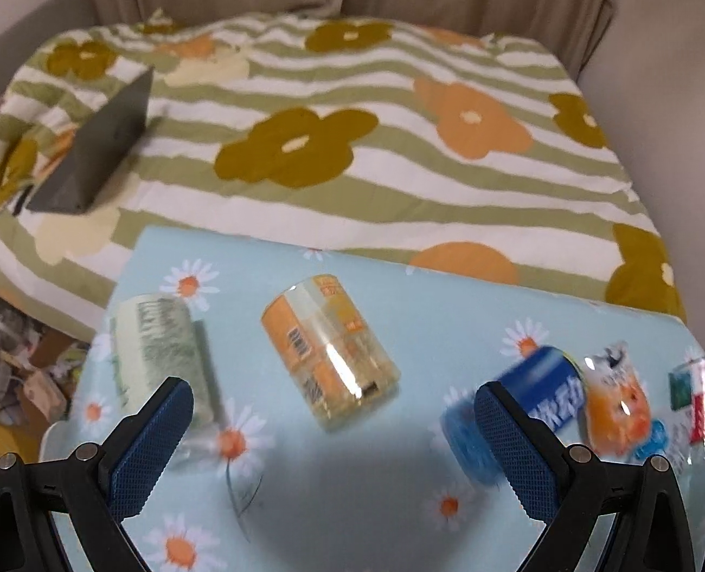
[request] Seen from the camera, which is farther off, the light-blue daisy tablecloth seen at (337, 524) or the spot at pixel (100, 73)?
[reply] the spot at pixel (100, 73)
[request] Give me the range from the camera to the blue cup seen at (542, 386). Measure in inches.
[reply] 7.0in
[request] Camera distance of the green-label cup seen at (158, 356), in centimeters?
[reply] 17.2cm
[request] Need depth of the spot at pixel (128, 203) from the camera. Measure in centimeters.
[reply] 52.1cm
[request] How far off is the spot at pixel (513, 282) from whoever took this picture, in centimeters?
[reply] 40.8cm
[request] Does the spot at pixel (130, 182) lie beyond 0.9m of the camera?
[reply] no
